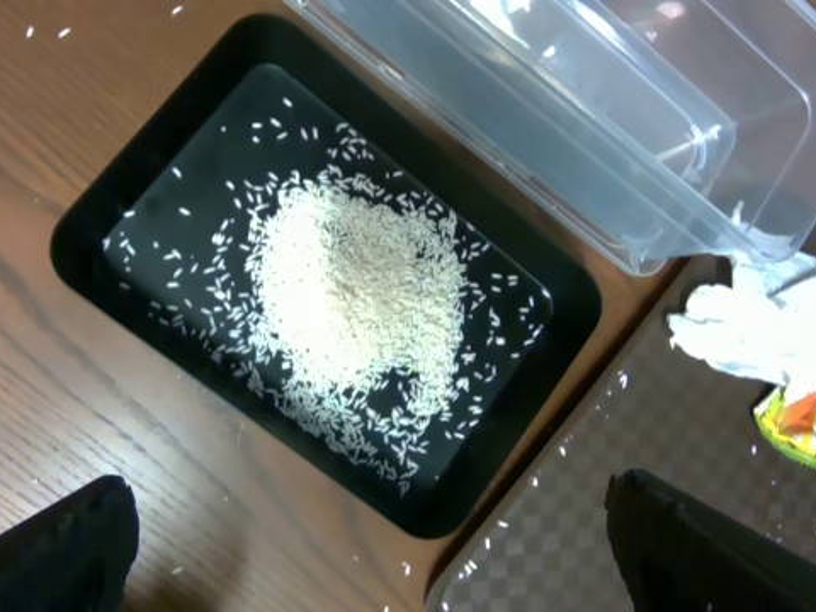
If this photo were rotated 180 degrees, which side would the white tissue be on, left or right? Answer in JSON.

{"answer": "left"}

Is more or less of the yellow-green-orange snack wrapper found on the photo's left half than on its right half? Answer in JSON.

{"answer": "less"}

Would an arrow drawn from the gripper pointing toward the yellow-green-orange snack wrapper aim to the left or right? Answer in JSON.

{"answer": "right"}

